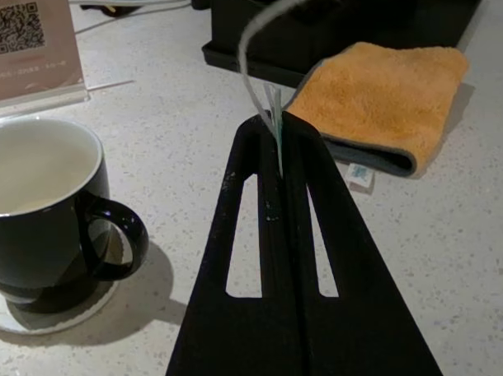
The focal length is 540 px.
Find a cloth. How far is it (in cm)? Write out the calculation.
Position in the image: (378, 91)
Edge pixels: (311, 70), (445, 122)
Apparent size = sqrt((445 - 311)**2 + (122 - 70)**2) = 144 px
Physical size ~ 13.0 cm
Distance = focal length * physical size / apparent size = 540 * 13.0 / 144 = 48.8 cm
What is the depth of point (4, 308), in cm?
33.3
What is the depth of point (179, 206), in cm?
40.6
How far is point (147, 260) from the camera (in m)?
0.365
